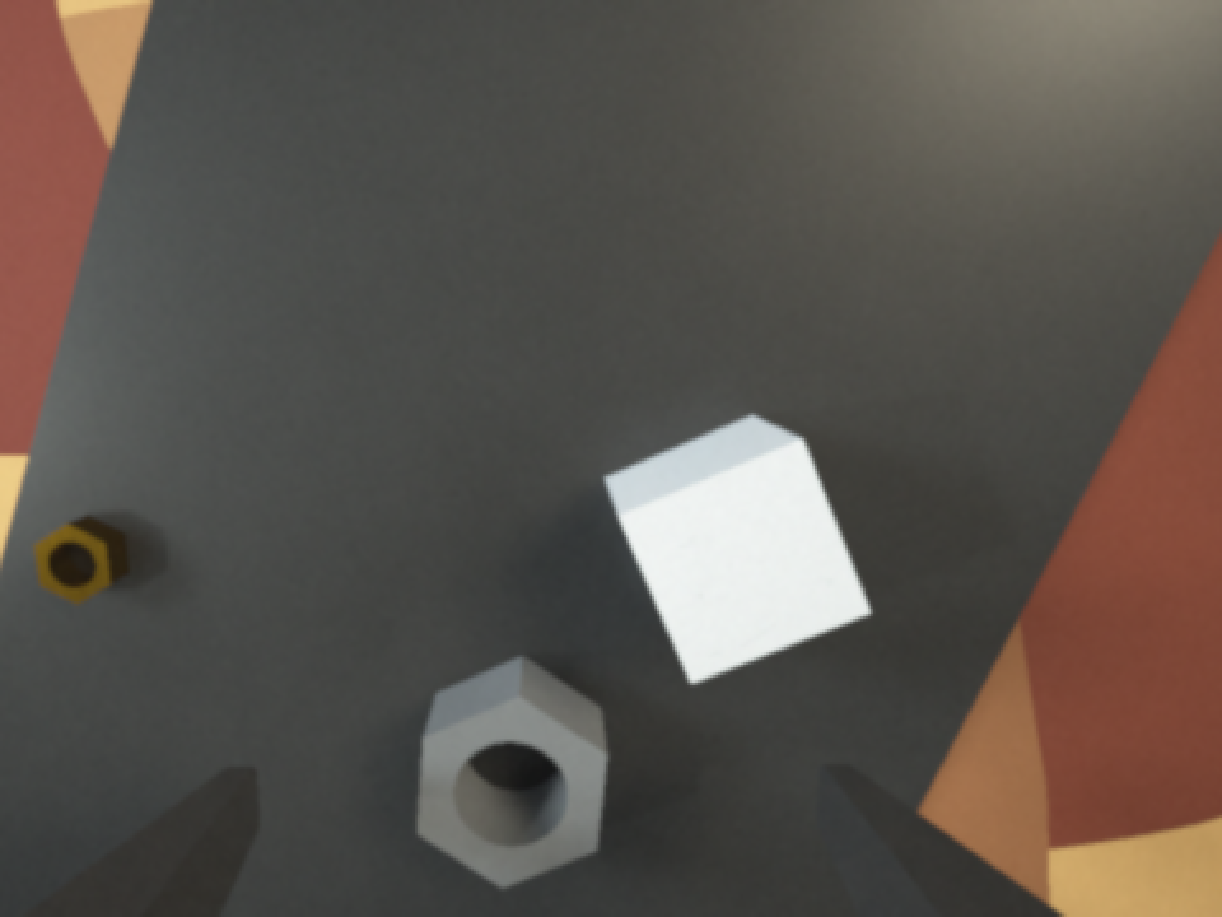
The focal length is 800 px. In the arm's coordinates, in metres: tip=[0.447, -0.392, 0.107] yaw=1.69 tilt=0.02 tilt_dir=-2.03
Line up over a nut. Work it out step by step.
Nut: at (512, 816)
Spot straight below the gripper: (538, 713)
Error right in the picture ≈ -0.006 m
Error up in the picture ≈ -0.020 m
Picture right, in the arm's axes = (cos(yaw), sin(yaw)) = (cos(1.69), sin(1.69)) = (-0.119, 0.993)
Picture up, in the arm's axes = (-sin(yaw), cos(yaw)) = (-0.993, -0.119)
Move = error right · picture right + error up · picture up = -0.006 · (-0.119, 0.993) + (-0.020) · (-0.993, -0.119) = (0.021, -0.004) m
New position = tip + move = (0.447, -0.392) + (0.021, -0.004) = (0.468, -0.396) m
Distance to move = √(0.021² + (-0.004)²) = 0.021 m
Lined up already (within 0.02 m)? 0.021 ≥ 0.02, so no
